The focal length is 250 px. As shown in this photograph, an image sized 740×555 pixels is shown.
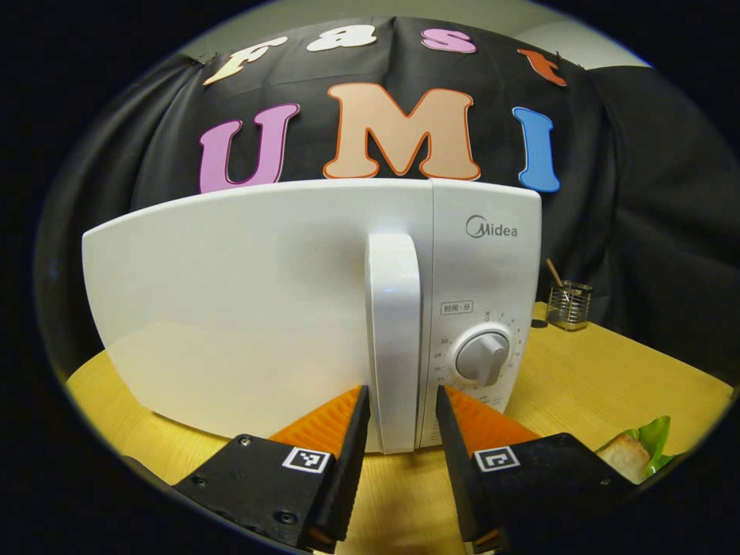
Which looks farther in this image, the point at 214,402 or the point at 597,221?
the point at 597,221

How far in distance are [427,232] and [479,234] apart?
0.098ft

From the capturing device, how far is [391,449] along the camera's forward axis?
0.137 meters

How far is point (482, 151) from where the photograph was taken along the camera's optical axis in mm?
458

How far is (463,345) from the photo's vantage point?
0.137 metres

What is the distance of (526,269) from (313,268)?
12.5 centimetres

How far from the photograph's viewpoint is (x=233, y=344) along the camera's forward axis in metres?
0.138

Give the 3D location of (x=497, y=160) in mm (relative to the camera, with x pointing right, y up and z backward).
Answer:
(292, 319, -466)

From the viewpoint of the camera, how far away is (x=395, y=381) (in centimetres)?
11.7

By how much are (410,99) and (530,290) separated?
21.72 inches

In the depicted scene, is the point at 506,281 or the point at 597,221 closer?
the point at 506,281

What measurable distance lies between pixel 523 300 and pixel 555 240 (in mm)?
549

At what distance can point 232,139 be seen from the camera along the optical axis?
473 millimetres

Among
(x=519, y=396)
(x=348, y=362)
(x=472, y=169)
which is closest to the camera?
(x=348, y=362)

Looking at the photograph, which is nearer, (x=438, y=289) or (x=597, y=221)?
(x=438, y=289)

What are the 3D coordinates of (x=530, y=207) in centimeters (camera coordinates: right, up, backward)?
(9.4, 4.9, -11.9)

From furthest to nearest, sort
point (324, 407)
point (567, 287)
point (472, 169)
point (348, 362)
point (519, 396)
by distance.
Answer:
1. point (472, 169)
2. point (567, 287)
3. point (519, 396)
4. point (348, 362)
5. point (324, 407)

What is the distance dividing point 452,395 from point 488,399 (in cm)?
5.1

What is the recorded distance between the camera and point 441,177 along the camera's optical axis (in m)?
0.470

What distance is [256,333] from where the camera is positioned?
0.136 m

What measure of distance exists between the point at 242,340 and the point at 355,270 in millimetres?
89

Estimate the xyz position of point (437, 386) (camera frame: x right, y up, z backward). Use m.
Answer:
(0.043, -0.083, -0.146)

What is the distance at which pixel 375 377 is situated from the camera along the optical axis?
0.381 ft
